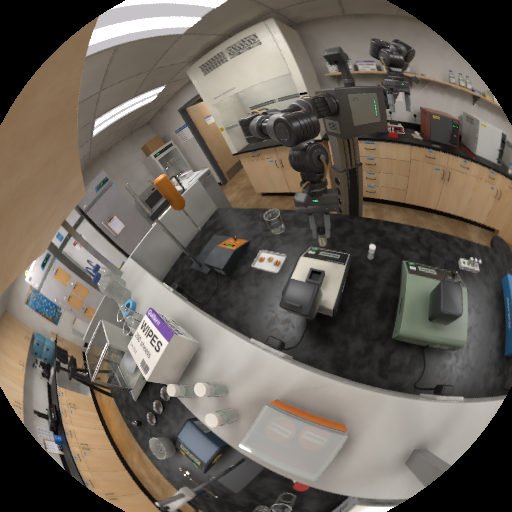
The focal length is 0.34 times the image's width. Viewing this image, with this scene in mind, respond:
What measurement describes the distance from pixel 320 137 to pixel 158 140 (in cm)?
349.4

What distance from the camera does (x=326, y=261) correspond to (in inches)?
21.21

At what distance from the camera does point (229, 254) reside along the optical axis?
2.439ft

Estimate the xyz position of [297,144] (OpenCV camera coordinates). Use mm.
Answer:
(88, -236, 307)

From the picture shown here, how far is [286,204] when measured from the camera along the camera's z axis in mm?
2434

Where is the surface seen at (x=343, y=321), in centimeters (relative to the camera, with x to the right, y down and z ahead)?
(27.3, 20.4, 46.5)

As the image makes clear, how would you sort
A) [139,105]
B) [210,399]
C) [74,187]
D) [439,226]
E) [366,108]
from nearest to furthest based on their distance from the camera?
[210,399], [74,187], [366,108], [439,226], [139,105]

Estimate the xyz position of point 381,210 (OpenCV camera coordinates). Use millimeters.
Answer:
(1552, -563, 1698)

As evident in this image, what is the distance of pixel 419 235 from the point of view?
490 mm

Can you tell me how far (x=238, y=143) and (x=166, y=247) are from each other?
1873 mm

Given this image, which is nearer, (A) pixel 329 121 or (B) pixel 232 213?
(A) pixel 329 121

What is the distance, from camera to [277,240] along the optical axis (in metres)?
0.78

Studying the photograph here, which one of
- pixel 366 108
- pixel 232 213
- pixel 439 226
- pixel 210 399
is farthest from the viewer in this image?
pixel 439 226

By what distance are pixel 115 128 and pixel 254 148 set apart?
2.48 metres

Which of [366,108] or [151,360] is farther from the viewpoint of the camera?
[366,108]

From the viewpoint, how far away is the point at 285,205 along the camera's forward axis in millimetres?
2428

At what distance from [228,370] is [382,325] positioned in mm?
456

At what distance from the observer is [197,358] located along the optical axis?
30.1 centimetres

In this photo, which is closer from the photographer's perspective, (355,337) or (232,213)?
(355,337)

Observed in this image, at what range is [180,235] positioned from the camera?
3.324 ft

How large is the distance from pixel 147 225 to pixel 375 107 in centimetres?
358.2

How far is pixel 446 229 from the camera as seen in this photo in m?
1.13

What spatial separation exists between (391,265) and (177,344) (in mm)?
686
